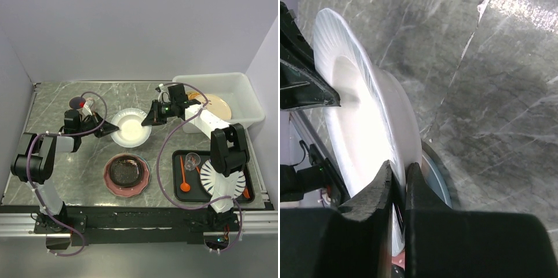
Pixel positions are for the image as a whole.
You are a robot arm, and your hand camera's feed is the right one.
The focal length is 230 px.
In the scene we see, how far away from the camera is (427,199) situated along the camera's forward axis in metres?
0.084

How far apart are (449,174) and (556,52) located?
171mm

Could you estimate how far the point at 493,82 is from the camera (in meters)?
0.225

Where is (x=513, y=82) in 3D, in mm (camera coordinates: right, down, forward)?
(87, -52, 212)

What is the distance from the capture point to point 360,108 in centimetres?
21.7

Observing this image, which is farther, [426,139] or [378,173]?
[426,139]

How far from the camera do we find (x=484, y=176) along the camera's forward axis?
25.4 centimetres

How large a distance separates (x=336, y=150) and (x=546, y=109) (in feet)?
0.681

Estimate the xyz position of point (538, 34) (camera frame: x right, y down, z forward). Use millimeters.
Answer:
(99, -87, 190)

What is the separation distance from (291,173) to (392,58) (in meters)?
0.384

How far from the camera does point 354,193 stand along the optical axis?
23.3cm

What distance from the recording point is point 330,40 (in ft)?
0.527

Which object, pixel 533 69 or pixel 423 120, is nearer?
pixel 533 69

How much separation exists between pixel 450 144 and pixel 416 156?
146mm

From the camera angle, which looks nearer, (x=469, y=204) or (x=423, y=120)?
(x=469, y=204)

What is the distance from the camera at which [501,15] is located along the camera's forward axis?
0.682 ft

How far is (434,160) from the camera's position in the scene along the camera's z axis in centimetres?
30.4
